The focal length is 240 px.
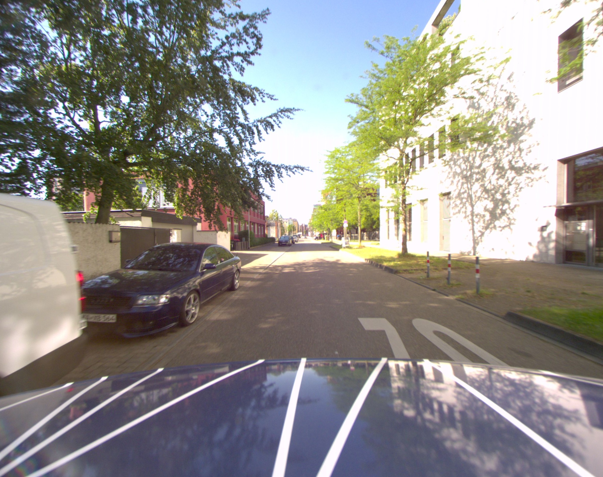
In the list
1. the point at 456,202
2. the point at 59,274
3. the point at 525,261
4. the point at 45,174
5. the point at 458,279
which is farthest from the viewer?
the point at 456,202

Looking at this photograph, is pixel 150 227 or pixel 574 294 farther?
pixel 150 227

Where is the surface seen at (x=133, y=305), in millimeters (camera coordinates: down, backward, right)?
(971, -3478, -2446)

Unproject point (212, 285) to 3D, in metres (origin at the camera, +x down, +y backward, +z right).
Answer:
(1.04, -5.33, -1.99)

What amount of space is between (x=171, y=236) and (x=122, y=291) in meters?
8.52

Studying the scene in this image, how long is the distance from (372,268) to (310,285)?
562 centimetres

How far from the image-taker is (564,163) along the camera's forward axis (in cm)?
930

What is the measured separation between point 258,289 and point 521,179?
12976 millimetres

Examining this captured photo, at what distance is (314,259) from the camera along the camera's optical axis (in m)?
17.7

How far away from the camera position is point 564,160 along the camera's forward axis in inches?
366

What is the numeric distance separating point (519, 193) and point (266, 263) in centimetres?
1343

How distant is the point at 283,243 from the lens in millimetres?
36206

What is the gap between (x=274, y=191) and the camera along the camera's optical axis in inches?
367

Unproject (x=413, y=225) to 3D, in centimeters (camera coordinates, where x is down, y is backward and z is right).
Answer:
(-121, -2229, 1052)

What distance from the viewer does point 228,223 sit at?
2594 centimetres

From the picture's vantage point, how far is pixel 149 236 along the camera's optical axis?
9947 millimetres

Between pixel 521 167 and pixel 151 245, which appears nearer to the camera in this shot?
pixel 151 245

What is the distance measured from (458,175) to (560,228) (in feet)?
23.7

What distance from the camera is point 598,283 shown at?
7124mm

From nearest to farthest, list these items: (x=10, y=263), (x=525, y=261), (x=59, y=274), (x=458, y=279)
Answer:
(x=10, y=263)
(x=59, y=274)
(x=458, y=279)
(x=525, y=261)

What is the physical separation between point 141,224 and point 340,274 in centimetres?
982

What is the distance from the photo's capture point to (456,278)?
8862 mm
